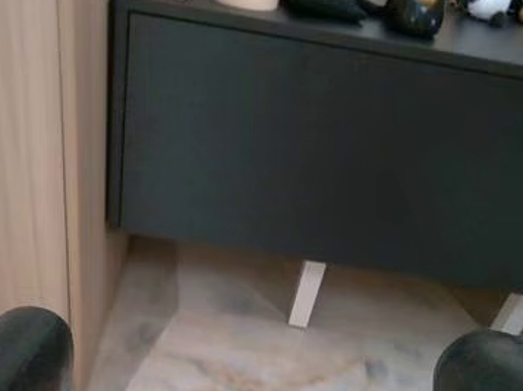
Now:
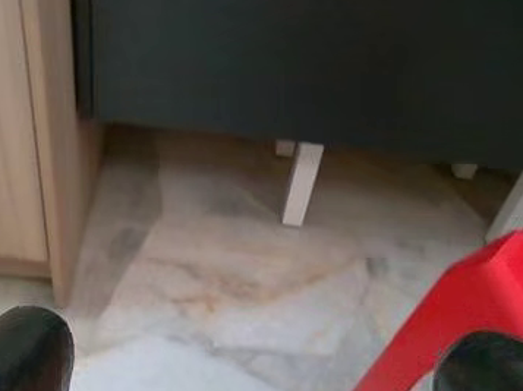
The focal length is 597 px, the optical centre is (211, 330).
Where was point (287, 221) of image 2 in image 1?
[293, 322]
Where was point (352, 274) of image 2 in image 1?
[351, 377]
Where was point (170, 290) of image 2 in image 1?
[180, 384]
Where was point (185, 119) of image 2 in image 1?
[201, 235]
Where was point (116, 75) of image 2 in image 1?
[143, 197]
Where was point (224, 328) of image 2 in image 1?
out of view
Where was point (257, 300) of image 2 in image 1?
out of view
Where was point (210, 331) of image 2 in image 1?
out of view
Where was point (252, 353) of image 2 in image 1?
out of view
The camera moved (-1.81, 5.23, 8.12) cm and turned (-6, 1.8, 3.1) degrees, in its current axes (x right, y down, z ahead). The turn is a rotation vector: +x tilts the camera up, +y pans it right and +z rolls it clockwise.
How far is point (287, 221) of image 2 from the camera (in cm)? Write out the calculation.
In image 1: (293, 322)
Lens distortion: small
Without the rotation = (293, 322) rotated by (6, -1.8, -3.1) degrees = (272, 255)
Shift in y = 255 - 221 = 34 px
Pixels from centre = 255 - 330 = -75 px
Depth = (focal length × move down - pixels from centre × move ahead) / shift = (597 × 5.23 - (-75) × 8.12) / 34 = (3122.31 - (-609)) / 34 = 3731.31 / 34 = 109.7 cm
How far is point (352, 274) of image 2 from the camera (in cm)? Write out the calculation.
In image 1: (351, 377)
Lens distortion: small
Without the rotation = (351, 377) rotated by (6, -1.8, -3.1) degrees = (332, 307)
Shift in y = 307 - 274 = 33 px
Pixels from centre = 307 - 330 = -23 px
Depth = (focal length × move down - pixels from centre × move ahead) / shift = (597 × 5.23 - (-23) × 8.12) / 33 = (3122.31 - (-186.76)) / 33 = 3309.07 / 33 = 100.3 cm
